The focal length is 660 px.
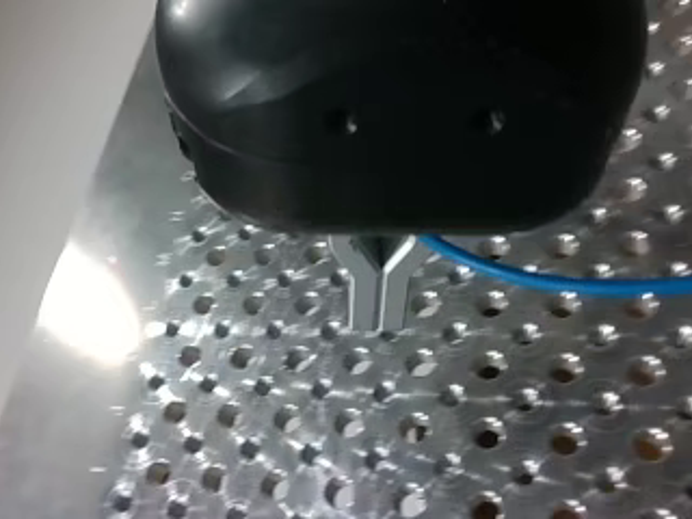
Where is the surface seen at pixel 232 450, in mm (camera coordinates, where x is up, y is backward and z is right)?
(-59, -202, -35)

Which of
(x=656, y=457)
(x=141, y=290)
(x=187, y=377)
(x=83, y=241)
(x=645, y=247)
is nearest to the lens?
(x=656, y=457)

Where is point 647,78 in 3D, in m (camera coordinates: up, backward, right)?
(0.061, -0.227, 0.101)

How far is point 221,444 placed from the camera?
204mm

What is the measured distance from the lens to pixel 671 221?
19.7 centimetres

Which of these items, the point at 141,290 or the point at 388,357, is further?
the point at 141,290

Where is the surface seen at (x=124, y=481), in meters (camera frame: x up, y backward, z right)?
(-0.071, -0.208, -0.071)

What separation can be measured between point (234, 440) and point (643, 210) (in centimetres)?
14.3

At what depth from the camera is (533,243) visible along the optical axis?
20.7cm

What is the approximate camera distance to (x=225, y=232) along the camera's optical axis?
0.811 feet

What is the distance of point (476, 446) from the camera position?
7.11 inches

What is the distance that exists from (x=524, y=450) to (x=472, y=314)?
0.04 m

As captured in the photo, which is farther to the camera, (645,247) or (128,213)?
(128,213)

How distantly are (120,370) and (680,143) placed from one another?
0.20 metres

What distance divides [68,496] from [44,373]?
0.05m

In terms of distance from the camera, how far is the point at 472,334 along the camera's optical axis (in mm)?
197

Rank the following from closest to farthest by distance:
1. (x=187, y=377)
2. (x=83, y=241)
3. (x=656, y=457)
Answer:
(x=656, y=457) < (x=187, y=377) < (x=83, y=241)

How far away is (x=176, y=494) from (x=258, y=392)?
3.9 cm

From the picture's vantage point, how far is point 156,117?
0.963 ft

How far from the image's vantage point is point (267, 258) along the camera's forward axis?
23.6 cm

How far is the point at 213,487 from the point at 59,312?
0.10 meters

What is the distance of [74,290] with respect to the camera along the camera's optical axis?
25.4 centimetres

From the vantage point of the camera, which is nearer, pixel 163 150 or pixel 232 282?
pixel 232 282
